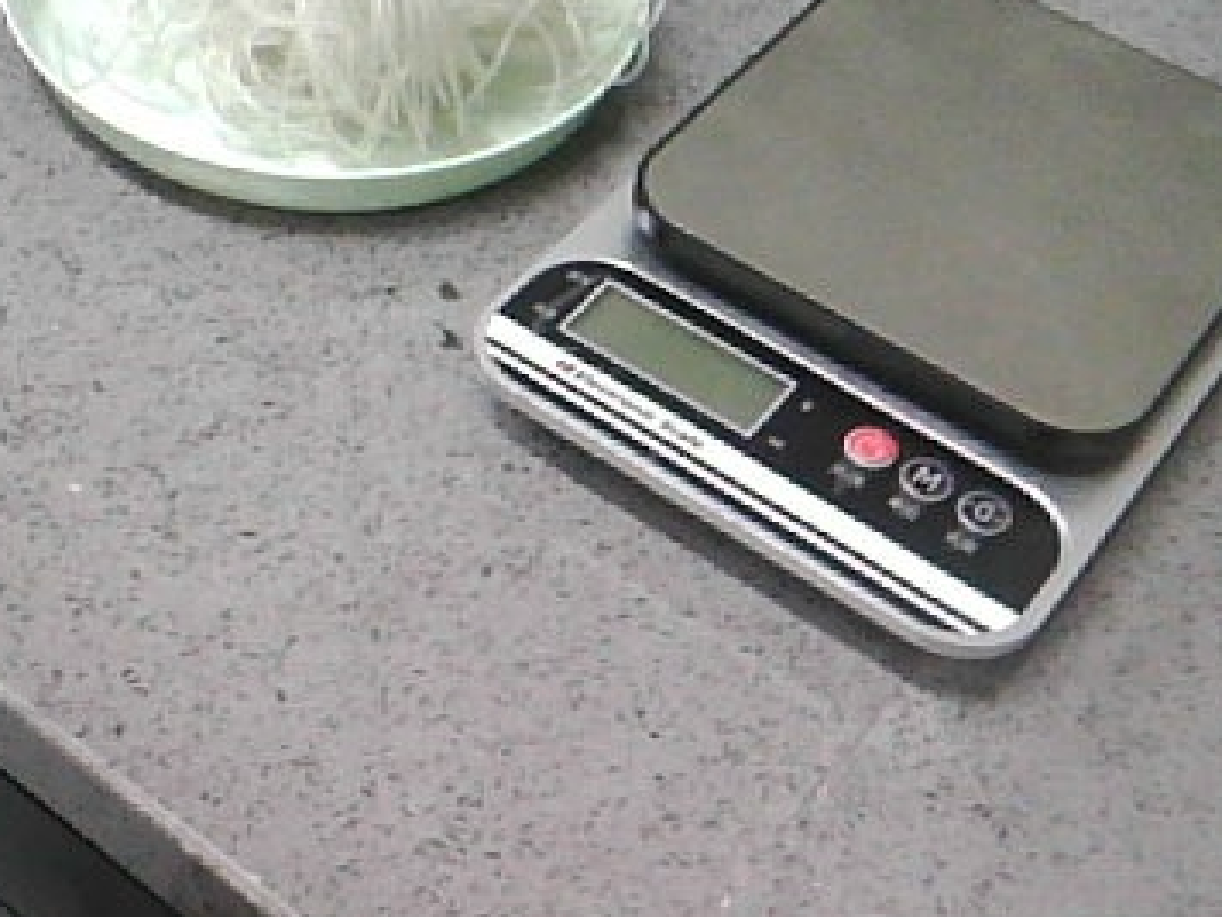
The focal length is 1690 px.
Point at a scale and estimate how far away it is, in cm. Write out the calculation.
Position in the image: (907, 307)
Opposite edges: (693, 113), (1165, 451)
Size in pixels = sqrt((1165 - 693)**2 + (451 - 113)**2) = 581 px
Actual size ~ 14.1 cm
Distance = focal length * actual size / size in pixels = 1690 * 14.1 / 581 = 41.0 cm
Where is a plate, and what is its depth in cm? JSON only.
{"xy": [70, 25], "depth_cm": 47.5}
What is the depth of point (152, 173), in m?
0.458
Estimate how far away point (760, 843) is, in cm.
35.0
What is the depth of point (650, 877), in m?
0.344
